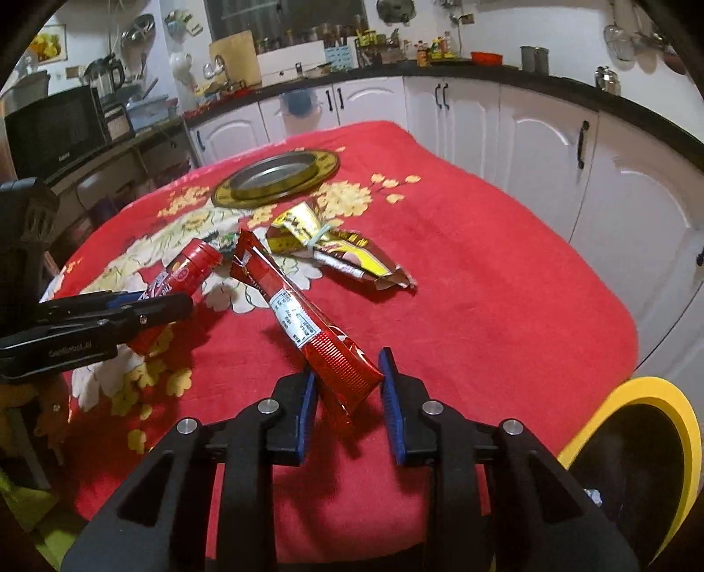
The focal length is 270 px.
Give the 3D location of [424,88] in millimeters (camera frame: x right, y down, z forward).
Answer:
(371, -998, 1035)

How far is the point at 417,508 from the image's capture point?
9.3 cm

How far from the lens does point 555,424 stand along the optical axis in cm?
10.4

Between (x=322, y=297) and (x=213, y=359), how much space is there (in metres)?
0.09

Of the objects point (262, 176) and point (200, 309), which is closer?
point (200, 309)

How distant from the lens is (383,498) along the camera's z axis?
98 millimetres

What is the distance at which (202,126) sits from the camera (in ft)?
3.80

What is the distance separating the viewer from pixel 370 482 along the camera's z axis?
104 millimetres

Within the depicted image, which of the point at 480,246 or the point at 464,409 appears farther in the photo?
the point at 480,246

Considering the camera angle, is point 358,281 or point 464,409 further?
point 358,281

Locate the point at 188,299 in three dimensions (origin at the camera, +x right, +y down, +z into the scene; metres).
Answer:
(-0.109, 0.007, 0.158)

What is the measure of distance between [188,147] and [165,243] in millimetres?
1355

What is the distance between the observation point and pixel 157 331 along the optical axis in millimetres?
149

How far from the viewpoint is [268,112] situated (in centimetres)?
120.4

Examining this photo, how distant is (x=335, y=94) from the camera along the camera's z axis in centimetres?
120.9

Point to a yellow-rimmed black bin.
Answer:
[638, 467]

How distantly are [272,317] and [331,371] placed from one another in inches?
3.89

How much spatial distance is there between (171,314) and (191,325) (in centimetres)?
4.5

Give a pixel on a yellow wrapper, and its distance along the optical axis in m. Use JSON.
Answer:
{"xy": [335, 251], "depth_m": 0.191}

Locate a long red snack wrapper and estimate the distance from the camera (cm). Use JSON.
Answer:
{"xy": [304, 321], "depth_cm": 10.8}
